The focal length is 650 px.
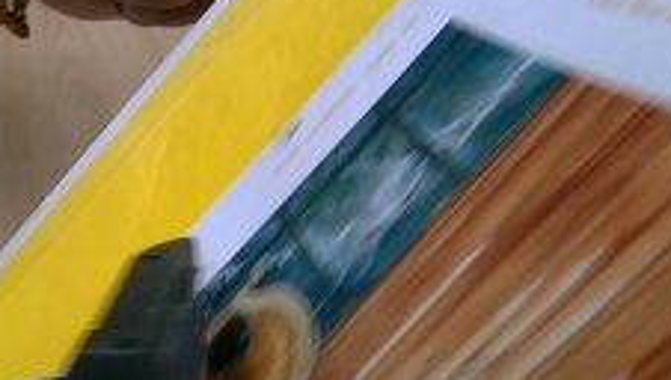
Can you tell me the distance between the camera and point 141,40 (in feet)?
1.374

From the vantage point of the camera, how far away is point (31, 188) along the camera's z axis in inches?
12.39

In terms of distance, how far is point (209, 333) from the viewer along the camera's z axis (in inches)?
4.07

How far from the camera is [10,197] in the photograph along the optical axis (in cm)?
30.9

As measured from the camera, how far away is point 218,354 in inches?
3.87

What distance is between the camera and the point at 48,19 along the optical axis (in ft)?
1.439

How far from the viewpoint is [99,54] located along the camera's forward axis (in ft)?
1.333

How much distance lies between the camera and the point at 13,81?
38.3cm
